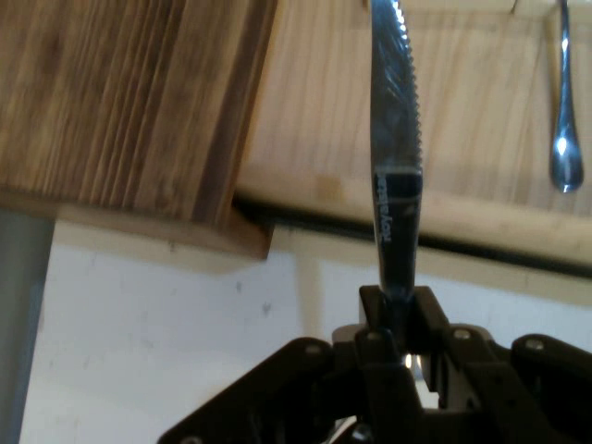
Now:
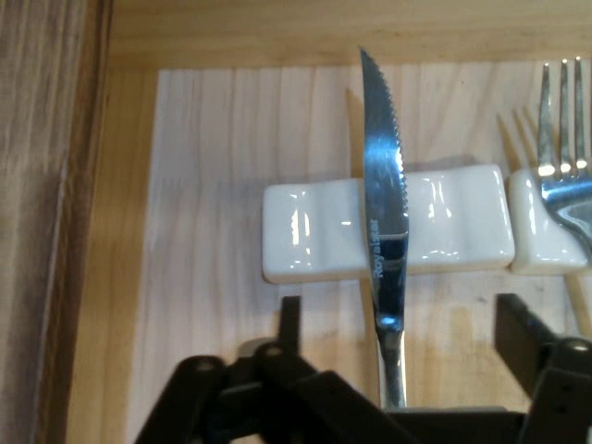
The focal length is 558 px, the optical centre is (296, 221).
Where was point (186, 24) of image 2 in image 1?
out of view
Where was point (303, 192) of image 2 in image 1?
out of view
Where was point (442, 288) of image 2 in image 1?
[470, 22]
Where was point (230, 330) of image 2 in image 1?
[337, 34]
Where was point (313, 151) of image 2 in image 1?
out of view
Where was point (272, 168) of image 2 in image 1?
out of view
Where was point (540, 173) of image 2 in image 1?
out of view
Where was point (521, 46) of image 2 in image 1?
out of view
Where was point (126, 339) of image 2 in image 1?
[272, 33]
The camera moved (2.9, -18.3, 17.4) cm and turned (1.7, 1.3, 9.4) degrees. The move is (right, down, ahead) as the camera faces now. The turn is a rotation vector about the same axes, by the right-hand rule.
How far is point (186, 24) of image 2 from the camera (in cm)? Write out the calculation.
In image 1: out of view, so can't triangulate
Estimated depth ≈ 24.8 cm
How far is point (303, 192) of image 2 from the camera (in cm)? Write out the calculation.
In image 1: out of view, so can't triangulate
Estimated depth ≈ 24.8 cm
